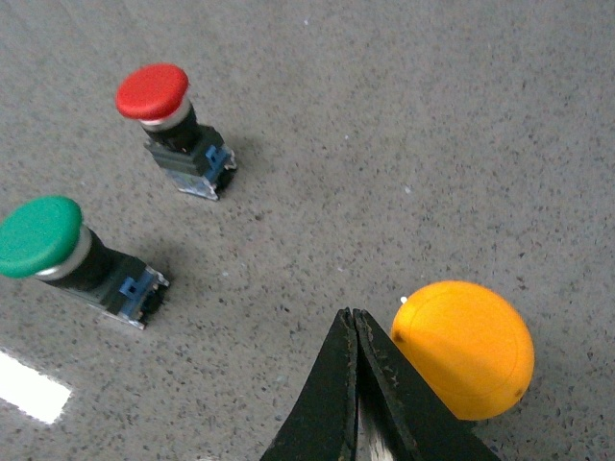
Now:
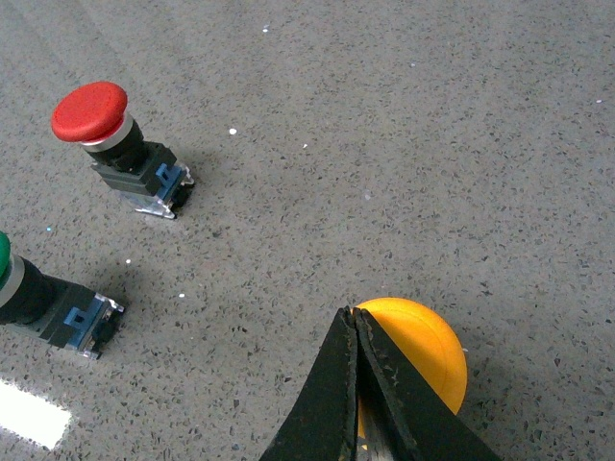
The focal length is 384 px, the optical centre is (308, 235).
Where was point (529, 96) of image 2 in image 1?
[569, 101]
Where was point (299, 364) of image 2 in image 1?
hidden
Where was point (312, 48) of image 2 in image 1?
[353, 42]
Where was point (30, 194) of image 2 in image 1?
[74, 169]
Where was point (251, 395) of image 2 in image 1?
[293, 370]
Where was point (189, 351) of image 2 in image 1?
[233, 327]
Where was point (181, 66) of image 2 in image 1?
[221, 53]
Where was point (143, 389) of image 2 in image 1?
[188, 359]
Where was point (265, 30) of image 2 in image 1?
[306, 22]
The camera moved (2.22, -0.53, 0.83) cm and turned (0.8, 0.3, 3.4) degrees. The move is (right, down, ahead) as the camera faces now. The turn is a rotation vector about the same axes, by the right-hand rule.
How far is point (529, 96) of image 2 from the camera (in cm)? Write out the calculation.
Match in image 1: (569, 101)
Lens distortion: small
With the camera's turn undone = (569, 101) rotated by (-0.8, -0.3, -3.4) degrees = (557, 92)
Parallax in x = 557 - 529 = 28 px
Pixels from centre = 557 - 308 = 249 px
Depth = (focal length × move right - pixels from centre × move ahead) / parallax = (384 × 2.22 - 249 × 0.83) / 28 = (852.48 - 206.67) / 28 = 645.81 / 28 = 23.1 cm
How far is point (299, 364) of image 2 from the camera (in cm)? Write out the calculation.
Match in image 1: hidden, so can't triangulate
Estimated depth ≈ 18.0 cm
